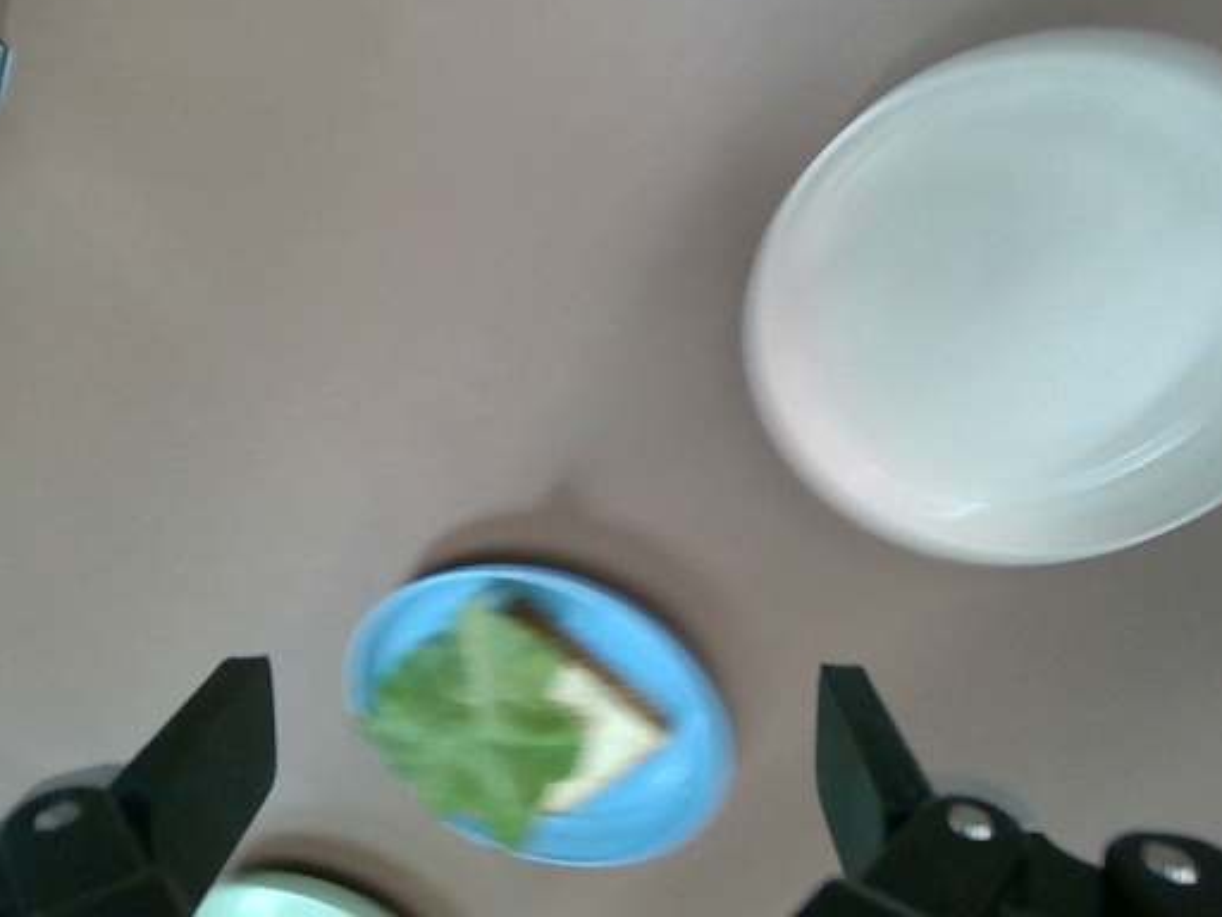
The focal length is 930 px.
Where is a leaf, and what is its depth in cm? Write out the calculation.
Position in the image: (468, 727)
Edge pixels: (399, 664), (565, 776)
Apparent size = √((565 − 399)² + (776 − 664)²) = 200 px
Physical size ≈ 10.4 cm
Depth = focal length × physical size ÷ apparent size = 930 × 10.4 ÷ 200 = 48.4 cm
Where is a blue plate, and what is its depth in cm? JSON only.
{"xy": [669, 798], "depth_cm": 48.1}
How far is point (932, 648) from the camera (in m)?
0.423
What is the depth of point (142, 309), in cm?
45.7
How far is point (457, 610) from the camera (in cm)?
45.6
